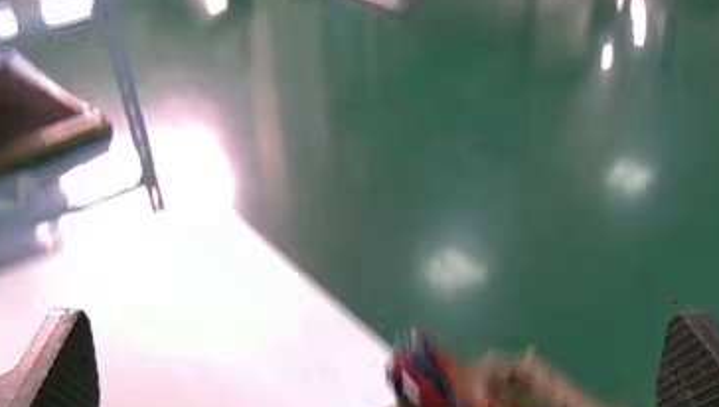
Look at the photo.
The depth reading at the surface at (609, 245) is 2.1 m.
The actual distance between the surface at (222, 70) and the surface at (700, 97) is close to 1.7 m.
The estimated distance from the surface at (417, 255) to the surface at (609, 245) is 0.5 m.
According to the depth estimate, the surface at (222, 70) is 3.3 m from the camera.
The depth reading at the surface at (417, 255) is 2.1 m.
